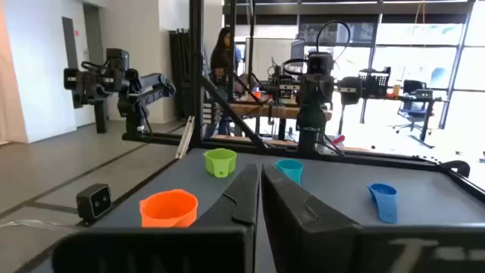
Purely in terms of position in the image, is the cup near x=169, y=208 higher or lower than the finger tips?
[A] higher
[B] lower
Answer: [B] lower
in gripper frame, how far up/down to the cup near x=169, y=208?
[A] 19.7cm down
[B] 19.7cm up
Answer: [A] 19.7cm down
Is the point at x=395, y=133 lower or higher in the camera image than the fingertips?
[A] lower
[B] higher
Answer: [B] higher
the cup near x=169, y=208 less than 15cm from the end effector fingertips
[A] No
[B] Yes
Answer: [A] No
